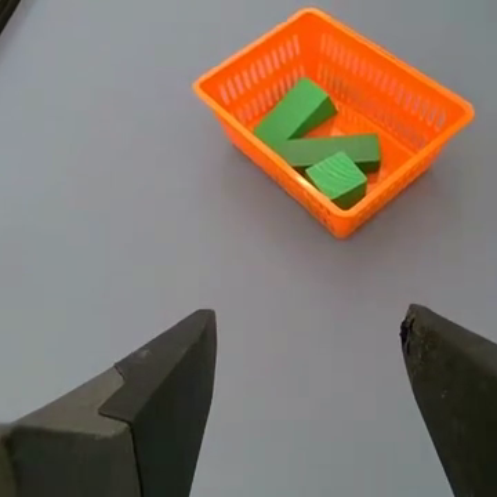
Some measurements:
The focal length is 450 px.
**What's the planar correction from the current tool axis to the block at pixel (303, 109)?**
Move 1.4 centimeters right and 4.2 centimeters up.

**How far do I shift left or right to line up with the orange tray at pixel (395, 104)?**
About 7.7 centimeters right.

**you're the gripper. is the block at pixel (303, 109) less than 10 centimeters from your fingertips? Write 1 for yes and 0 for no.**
0

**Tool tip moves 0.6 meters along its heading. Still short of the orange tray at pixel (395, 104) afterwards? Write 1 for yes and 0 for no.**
0

